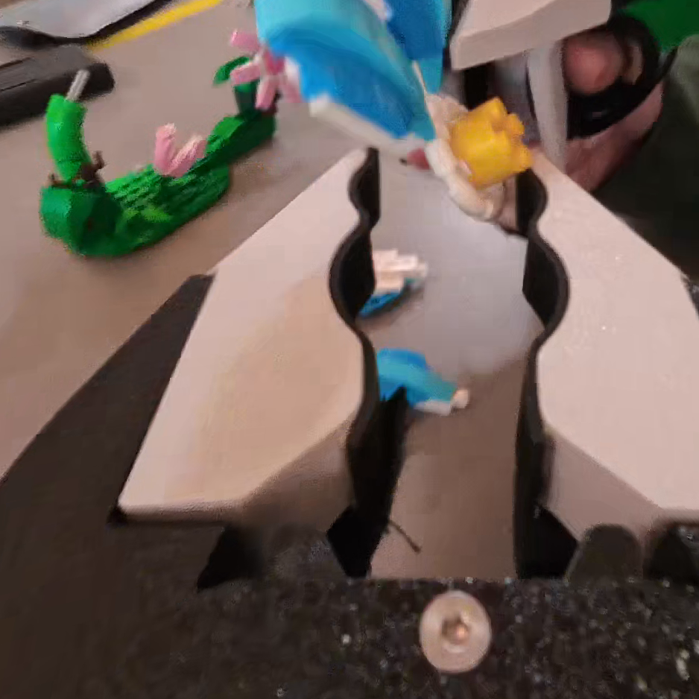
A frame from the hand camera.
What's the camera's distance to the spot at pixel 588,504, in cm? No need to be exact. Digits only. 7
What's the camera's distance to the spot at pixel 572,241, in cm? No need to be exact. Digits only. 10
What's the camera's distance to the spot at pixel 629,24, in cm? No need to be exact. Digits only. 16
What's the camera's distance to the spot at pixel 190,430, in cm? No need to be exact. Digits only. 8
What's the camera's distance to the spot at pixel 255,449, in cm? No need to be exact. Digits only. 8
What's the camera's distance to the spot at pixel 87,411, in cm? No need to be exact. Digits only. 8
